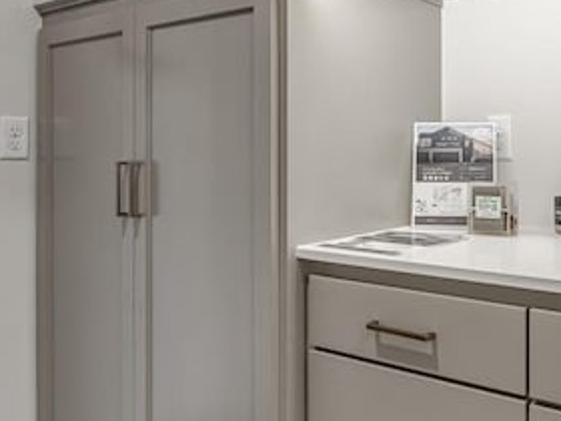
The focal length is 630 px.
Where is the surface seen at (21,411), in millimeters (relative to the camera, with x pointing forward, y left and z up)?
(2205, 769, -613)

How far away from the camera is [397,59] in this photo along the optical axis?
165 centimetres

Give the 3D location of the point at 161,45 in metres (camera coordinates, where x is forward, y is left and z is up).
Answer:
(1.69, 0.29, 0.43)

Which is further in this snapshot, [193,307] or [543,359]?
[193,307]

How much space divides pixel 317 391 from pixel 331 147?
554 mm

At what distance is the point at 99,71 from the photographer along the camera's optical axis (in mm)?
1905

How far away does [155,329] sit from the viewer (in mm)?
1761

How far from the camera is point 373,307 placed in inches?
50.6

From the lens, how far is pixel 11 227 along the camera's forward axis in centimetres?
216

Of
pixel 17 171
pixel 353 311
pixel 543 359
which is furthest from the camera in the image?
pixel 17 171

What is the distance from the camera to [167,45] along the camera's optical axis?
5.49ft

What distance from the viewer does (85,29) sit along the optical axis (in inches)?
76.3

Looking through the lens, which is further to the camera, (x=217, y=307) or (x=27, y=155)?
(x=27, y=155)

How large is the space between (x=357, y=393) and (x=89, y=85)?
1.20 metres

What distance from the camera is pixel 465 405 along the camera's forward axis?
114 cm

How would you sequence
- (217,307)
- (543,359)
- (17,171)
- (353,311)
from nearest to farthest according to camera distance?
(543,359)
(353,311)
(217,307)
(17,171)

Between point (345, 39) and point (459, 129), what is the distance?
41 cm

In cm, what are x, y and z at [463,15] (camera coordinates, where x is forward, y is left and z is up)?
(173, -54, 57)

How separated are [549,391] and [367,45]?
945 mm

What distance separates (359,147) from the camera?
1.56 meters

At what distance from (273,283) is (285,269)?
0.14 ft

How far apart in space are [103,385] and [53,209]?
57cm
